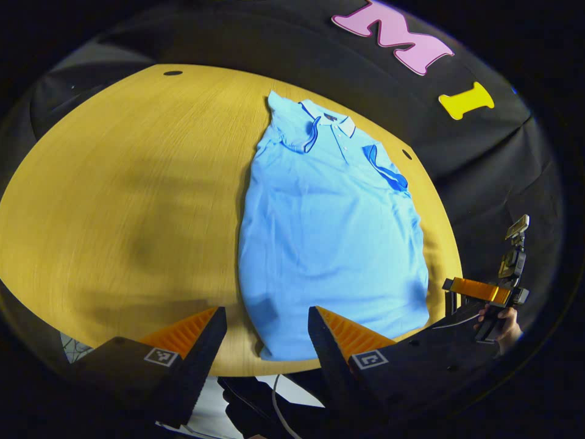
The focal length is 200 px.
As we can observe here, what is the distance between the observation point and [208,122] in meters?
0.253

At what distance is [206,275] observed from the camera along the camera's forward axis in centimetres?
16.3

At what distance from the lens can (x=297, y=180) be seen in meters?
0.261

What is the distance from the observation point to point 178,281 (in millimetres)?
148

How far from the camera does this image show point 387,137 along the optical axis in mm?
600

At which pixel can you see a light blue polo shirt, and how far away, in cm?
[329,225], 25.2 cm

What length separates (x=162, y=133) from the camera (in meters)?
0.209

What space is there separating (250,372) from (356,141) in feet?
1.732

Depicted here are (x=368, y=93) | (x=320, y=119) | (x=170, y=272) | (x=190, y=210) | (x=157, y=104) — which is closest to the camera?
(x=170, y=272)

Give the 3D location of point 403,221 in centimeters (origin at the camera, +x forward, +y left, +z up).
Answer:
(34.8, -22.3, -0.2)

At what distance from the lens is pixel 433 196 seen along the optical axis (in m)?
0.577

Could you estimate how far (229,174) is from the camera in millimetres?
224

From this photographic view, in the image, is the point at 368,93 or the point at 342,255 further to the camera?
the point at 368,93

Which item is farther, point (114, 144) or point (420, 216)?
point (420, 216)

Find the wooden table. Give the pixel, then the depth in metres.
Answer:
(125, 183), 0.159 metres

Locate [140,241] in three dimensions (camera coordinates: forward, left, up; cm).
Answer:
(14.6, 14.6, -2.4)

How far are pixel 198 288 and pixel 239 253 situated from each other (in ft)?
0.184

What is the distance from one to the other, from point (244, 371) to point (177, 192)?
8.97 inches

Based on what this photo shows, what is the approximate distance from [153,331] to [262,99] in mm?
488
